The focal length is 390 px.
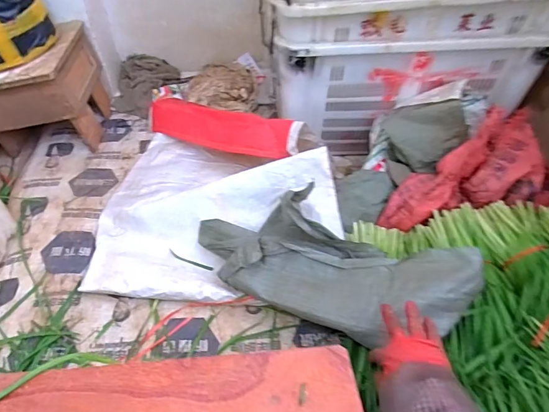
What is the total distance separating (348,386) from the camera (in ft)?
1.333

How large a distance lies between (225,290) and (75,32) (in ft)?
2.766

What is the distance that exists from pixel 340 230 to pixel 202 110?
516mm

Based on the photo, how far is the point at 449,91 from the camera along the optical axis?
0.925 meters

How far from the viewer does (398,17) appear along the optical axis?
0.866m

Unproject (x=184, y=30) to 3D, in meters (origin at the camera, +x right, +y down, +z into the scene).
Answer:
(-0.328, -0.635, 1.383)

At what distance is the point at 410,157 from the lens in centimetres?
96.1

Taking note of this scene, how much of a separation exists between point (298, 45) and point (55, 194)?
736mm

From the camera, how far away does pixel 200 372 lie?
0.408m

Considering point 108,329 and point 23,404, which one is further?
point 108,329

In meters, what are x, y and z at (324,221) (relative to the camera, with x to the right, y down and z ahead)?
(0.107, 0.034, 0.864)

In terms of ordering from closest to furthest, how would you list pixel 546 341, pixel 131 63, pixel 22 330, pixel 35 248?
pixel 546 341 → pixel 22 330 → pixel 35 248 → pixel 131 63

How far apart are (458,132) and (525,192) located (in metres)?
0.208

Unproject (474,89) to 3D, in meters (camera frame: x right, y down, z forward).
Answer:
(0.498, -0.293, 1.026)

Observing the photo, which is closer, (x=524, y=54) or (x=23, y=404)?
(x=23, y=404)

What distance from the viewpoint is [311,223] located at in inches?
29.33

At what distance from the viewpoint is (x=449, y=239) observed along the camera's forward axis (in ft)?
2.697

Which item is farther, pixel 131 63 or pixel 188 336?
pixel 131 63

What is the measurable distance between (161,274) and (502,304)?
647 mm

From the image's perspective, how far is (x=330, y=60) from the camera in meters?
0.921

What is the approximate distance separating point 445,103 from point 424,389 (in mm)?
677

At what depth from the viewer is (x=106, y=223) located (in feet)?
3.146

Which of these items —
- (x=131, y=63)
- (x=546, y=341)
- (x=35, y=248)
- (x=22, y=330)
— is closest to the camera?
(x=546, y=341)
